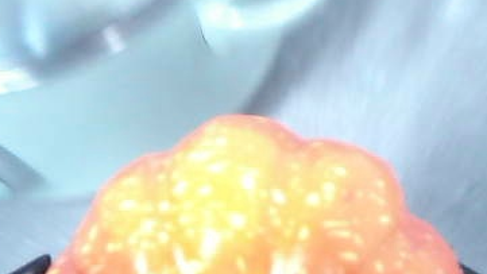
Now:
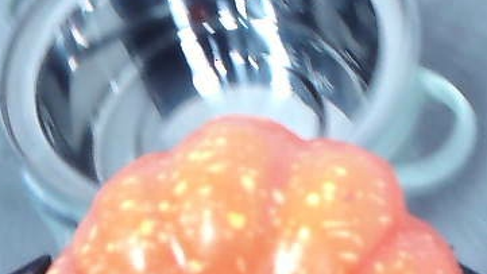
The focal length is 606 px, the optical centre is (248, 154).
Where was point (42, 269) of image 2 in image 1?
on the gripper
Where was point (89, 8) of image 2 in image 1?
out of view
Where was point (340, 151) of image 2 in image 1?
moved
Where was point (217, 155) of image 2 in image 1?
moved
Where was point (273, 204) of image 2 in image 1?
moved
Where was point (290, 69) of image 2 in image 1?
out of view
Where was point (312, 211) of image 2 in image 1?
moved
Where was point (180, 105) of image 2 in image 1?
out of view
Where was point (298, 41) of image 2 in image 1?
out of view
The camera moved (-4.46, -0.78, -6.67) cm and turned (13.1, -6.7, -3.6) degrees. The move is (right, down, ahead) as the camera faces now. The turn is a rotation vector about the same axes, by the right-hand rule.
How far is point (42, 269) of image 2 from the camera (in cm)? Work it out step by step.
Match in image 1: it moves with the camera, so can't triangulate
Estimated depth ≈ 10.5 cm
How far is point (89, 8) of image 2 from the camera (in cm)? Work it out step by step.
Match in image 1: out of view, so can't triangulate
Estimated depth ≈ 39.6 cm
